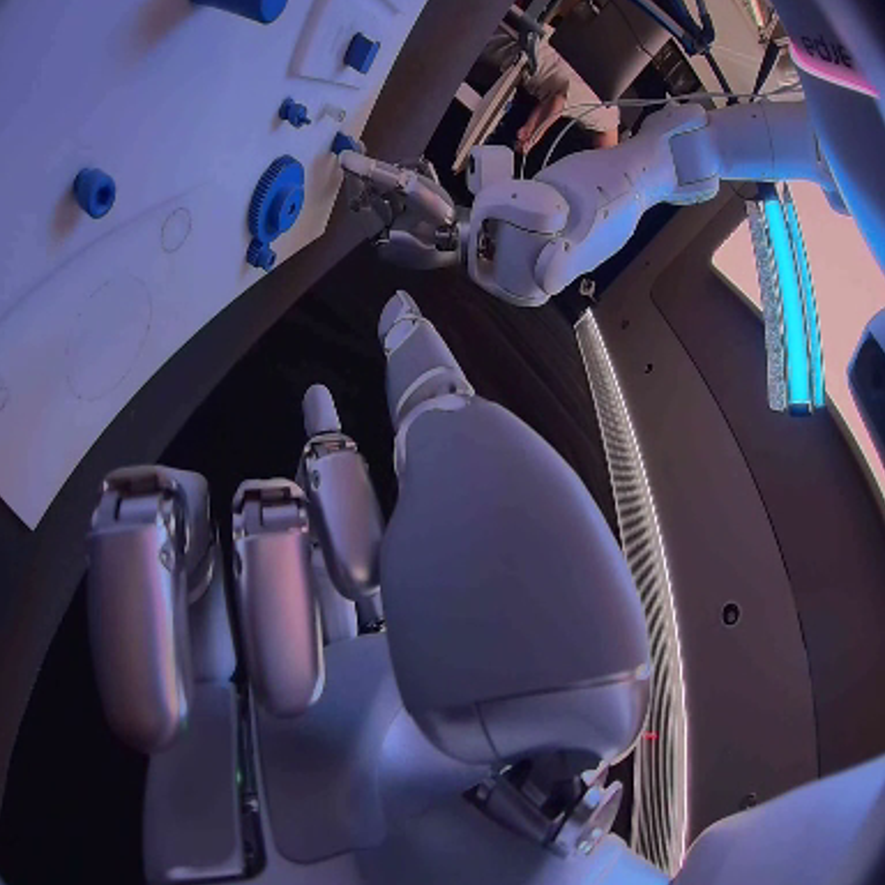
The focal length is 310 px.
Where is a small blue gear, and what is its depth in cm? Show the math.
Position in the image: (277, 197)
Edge pixels: (248, 259), (296, 162)
Apparent size = sqrt((296 - 248)^2 + (259 - 162)^2) = 108 px
True size: about 7.6 cm
Distance from the camera = focal length * true size / apparent size = 310 * 7.6 / 108 = 21.8 cm
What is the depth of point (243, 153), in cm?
14.8
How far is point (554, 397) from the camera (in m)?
1.627
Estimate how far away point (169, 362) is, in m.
0.211
